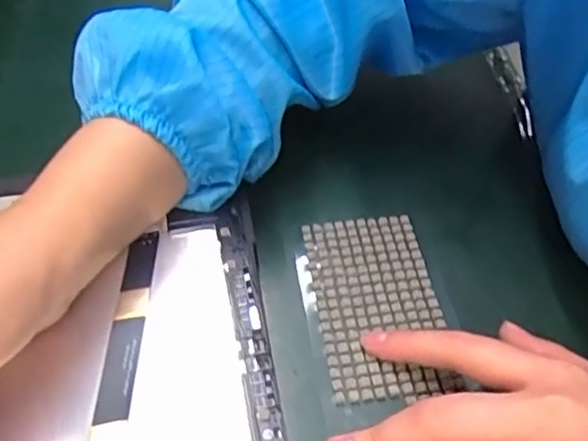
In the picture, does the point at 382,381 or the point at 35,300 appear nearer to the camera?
the point at 35,300

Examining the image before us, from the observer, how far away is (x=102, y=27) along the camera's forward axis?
273 mm

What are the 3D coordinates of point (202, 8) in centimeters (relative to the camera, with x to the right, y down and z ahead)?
(-4.4, -10.2, 28.6)

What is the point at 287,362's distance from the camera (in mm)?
269

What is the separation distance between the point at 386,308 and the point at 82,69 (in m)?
0.186

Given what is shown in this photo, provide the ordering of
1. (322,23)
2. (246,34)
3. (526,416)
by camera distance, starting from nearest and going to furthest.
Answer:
(526,416)
(246,34)
(322,23)

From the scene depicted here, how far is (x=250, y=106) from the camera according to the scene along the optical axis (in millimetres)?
278

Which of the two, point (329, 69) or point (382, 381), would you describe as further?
point (329, 69)

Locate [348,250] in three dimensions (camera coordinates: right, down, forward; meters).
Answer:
(0.028, 0.015, 0.310)

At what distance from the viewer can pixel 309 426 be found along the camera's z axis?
0.819ft

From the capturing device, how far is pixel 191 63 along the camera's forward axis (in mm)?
252

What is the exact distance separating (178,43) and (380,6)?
9.7cm

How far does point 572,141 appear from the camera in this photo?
249mm

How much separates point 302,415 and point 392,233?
11.2 cm

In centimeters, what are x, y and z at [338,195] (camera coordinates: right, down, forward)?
(2.5, -1.4, 33.7)

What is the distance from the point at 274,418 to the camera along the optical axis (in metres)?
0.227

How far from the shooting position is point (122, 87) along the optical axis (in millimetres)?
258

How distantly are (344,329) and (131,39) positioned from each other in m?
0.163

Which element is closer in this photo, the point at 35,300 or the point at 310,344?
the point at 35,300

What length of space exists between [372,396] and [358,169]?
14.0 cm

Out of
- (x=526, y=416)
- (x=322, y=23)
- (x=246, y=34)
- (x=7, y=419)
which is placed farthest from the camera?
(x=322, y=23)

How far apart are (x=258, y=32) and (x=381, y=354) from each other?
163 millimetres

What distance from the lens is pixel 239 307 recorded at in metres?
0.259
